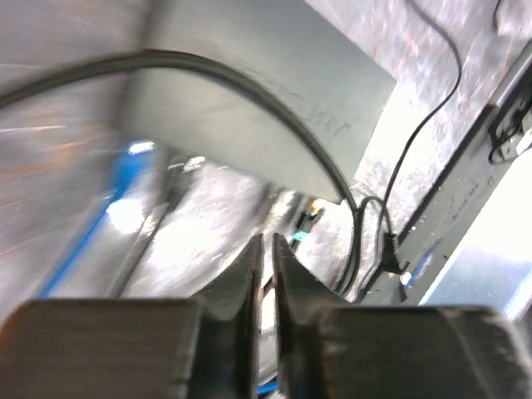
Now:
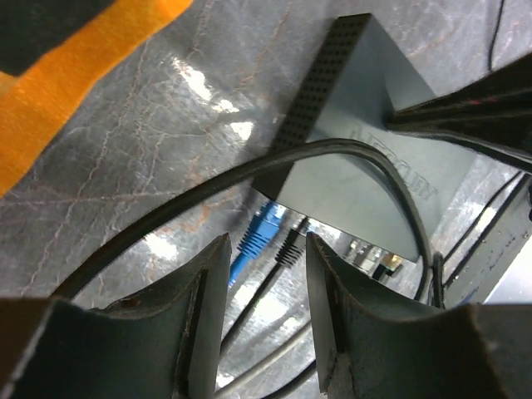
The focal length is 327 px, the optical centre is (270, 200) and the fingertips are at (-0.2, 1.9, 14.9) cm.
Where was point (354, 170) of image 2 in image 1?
[225, 96]
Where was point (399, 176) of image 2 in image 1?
[285, 106]
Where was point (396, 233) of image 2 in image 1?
[305, 173]
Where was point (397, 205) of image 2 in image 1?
[298, 141]
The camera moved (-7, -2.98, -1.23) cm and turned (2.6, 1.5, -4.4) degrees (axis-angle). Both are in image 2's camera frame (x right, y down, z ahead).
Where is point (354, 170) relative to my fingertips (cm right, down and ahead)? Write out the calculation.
Same point in image 1: (225, 96)
Lens distortion: small
With the camera's turn undone = (225, 96) rotated by (-2.6, -1.5, 4.4) degrees = (224, 108)
Shift in x = 224 - 354 = -130 px
Pixels from centre = 224 - 270 = -46 px
Depth = (focal length * move right - pixels from centre * move ahead) / shift = (327 * (-7) - (-46) * (-1.23)) / (-130) = (-2289 - 56.58) / (-130) = -2345.58 / (-130) = 18.0 cm
Right of the camera = (x - centre x) * depth / focal length = (354 - 270) * 18.0 / 327 = 4.6 cm
Down from the camera = (y - centre y) * depth / focal length = (170 - 200) * 18.0 / 327 = -1.7 cm
Offset = (right, down, depth) - fingertips = (4.6, -1.7, 18.0) - (-0.2, 1.9, 14.9) = (4.8, -3.6, 3.1) cm
Is that point where the fingertips would close? no
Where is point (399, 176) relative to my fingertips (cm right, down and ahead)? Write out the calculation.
Same point in image 1: (285, 106)
Lens distortion: small
With the camera's turn undone = (285, 106) rotated by (-2.6, -1.5, 4.4) degrees = (283, 123)
Shift in x = 283 - 399 = -116 px
Pixels from centre = 283 - 270 = 13 px
Depth = (focal length * move right - pixels from centre * move ahead) / shift = (327 * (-7) - 13 * (-1.23)) / (-116) = (-2289 - (-15.99)) / (-116) = -2273.01 / (-116) = 19.6 cm
Right of the camera = (x - centre x) * depth / focal length = (399 - 270) * 19.6 / 327 = 7.7 cm
Down from the camera = (y - centre y) * depth / focal length = (176 - 200) * 19.6 / 327 = -1.4 cm
Offset = (right, down, depth) - fingertips = (7.7, -1.4, 19.6) - (-0.2, 1.9, 14.9) = (7.9, -3.3, 4.7) cm
Is that point where the fingertips would close? no
